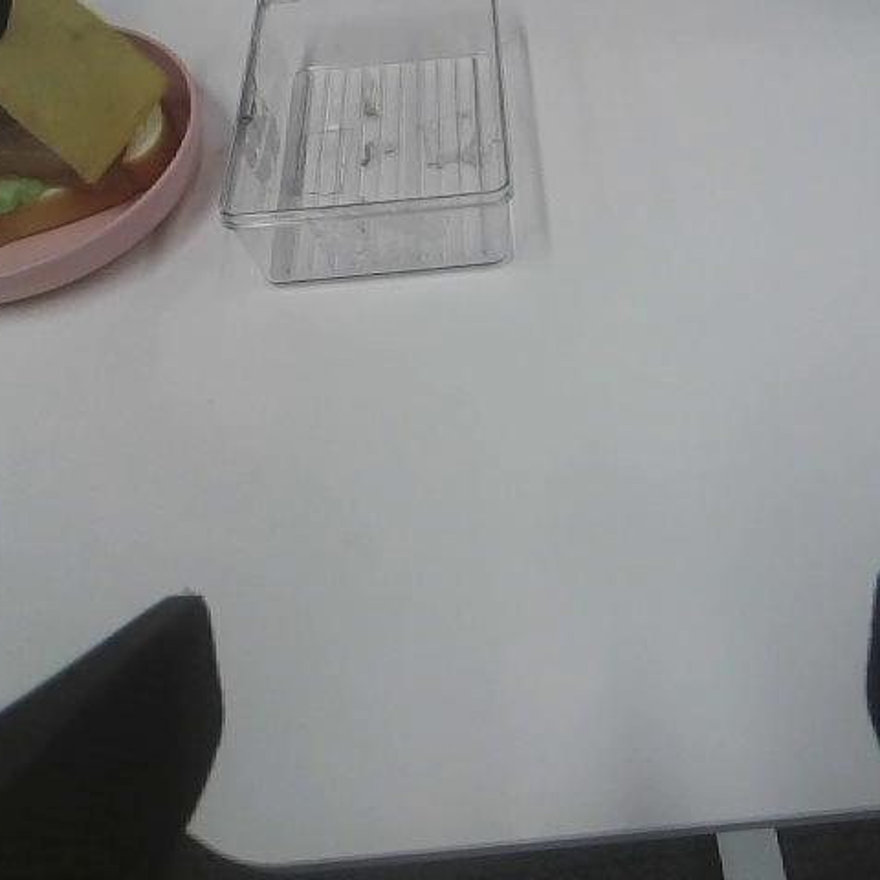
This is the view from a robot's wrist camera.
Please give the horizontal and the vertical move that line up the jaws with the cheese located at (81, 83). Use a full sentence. Aiming the tool tip at the cheese located at (81, 83) without moving forward requires 21.3 cm left and 5.9 cm up.
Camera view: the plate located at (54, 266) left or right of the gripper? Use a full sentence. Compared with the jaws, the plate located at (54, 266) is off to the left.
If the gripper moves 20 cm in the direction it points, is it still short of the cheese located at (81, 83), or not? Yes
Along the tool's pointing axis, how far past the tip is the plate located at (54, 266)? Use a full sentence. In the gripper's forward direction, the gap from the tips to the plate located at (54, 266) measures 33.3 cm.
